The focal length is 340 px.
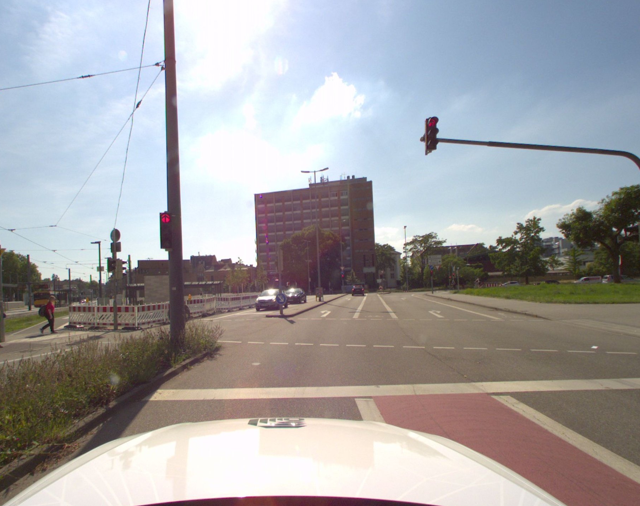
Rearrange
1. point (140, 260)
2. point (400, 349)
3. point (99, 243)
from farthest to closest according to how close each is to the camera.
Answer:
1. point (140, 260)
2. point (99, 243)
3. point (400, 349)

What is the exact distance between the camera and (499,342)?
31.2ft

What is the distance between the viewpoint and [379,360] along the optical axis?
7.13 m

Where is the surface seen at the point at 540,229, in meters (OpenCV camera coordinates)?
(47.08, -4.51, 84.10)

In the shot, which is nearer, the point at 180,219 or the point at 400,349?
the point at 180,219

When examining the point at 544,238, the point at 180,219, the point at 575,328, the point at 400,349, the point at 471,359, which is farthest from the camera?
the point at 544,238

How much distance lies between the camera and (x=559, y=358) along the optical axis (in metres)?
7.61

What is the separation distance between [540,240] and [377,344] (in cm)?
8766

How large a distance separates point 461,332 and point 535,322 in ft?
15.1

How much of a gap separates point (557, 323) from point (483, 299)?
16.7 meters

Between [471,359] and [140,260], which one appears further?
[140,260]

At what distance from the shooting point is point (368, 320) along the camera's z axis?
15.5 m

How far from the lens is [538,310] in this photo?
18644 mm

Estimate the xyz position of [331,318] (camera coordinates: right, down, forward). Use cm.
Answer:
(41, 306, 1613)

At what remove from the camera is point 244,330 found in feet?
39.9

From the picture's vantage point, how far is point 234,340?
969cm

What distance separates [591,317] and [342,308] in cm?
1255

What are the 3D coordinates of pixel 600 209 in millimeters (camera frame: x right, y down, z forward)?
(32256, -4708, 46416)

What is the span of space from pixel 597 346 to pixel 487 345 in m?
2.38

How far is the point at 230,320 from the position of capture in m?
17.0

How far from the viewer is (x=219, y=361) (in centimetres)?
668

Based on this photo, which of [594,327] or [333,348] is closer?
[333,348]

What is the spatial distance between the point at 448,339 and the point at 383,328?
9.11ft
